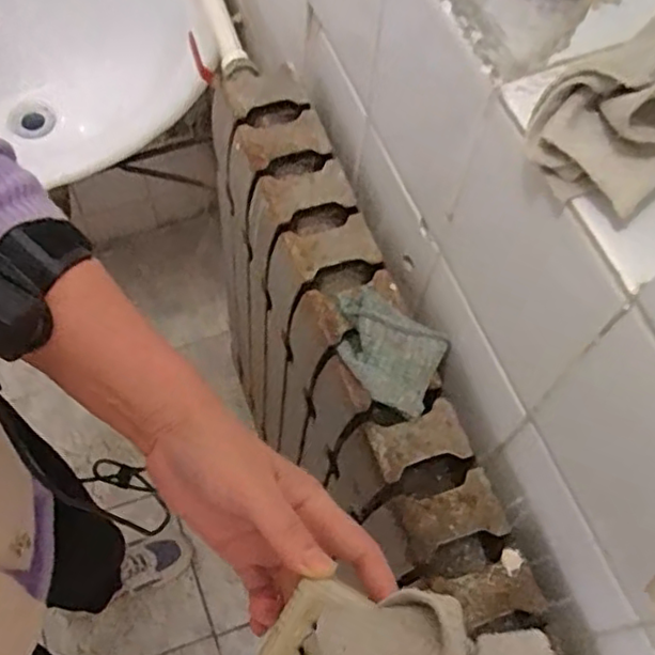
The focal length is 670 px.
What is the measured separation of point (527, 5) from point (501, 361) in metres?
0.226

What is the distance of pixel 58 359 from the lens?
355 mm

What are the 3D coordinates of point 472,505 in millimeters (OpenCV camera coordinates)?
(110, 137, 503)

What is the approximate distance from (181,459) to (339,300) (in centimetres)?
27.6

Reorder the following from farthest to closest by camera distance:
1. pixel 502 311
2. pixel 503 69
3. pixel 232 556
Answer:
pixel 502 311 > pixel 503 69 > pixel 232 556

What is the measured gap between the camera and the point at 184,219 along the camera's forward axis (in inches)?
67.98

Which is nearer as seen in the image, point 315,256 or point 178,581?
point 315,256

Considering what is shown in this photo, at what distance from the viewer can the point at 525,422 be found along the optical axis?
0.495m

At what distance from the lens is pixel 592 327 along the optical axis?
0.393 metres

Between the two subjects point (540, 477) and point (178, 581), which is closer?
point (540, 477)

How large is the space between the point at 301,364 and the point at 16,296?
37.7 cm

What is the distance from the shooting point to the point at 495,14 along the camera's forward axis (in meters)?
0.457

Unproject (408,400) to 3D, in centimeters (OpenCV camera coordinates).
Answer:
(6.3, 5.9, 53.0)

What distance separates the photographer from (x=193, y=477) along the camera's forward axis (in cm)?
32.3

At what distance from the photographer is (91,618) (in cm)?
120.7

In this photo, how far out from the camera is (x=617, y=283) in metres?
0.362

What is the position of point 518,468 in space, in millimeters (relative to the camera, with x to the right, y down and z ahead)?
(148, 111, 517)

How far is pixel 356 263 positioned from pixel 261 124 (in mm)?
180

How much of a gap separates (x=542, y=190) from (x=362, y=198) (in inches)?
12.52

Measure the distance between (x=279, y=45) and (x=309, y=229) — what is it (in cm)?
37.3

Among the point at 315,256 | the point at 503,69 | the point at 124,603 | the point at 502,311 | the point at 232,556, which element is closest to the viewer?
the point at 232,556

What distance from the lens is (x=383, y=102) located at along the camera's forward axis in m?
0.602

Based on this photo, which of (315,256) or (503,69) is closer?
(503,69)
